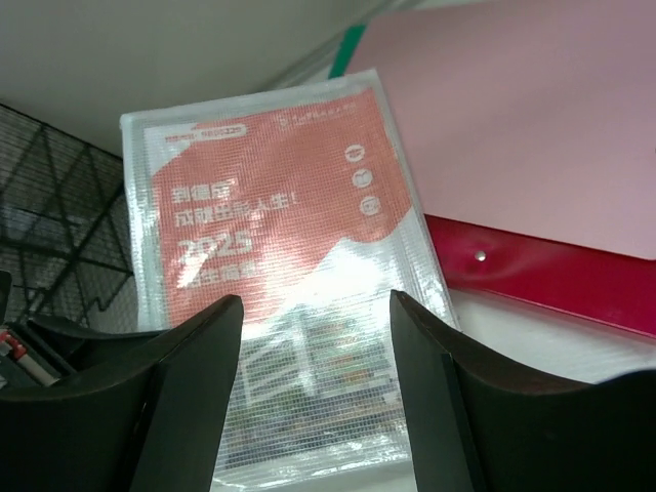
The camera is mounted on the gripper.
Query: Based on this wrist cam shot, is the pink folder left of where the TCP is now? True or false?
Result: false
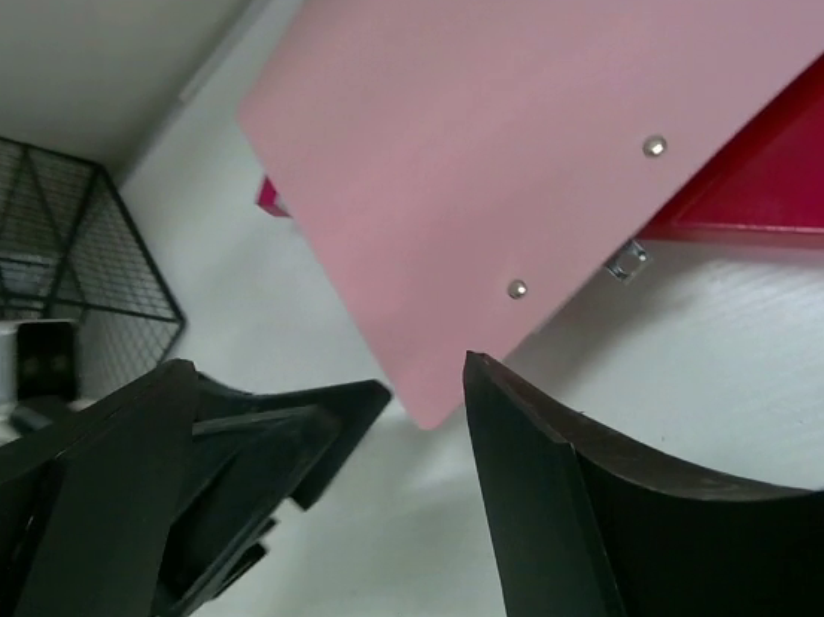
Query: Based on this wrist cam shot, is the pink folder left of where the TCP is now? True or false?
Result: false
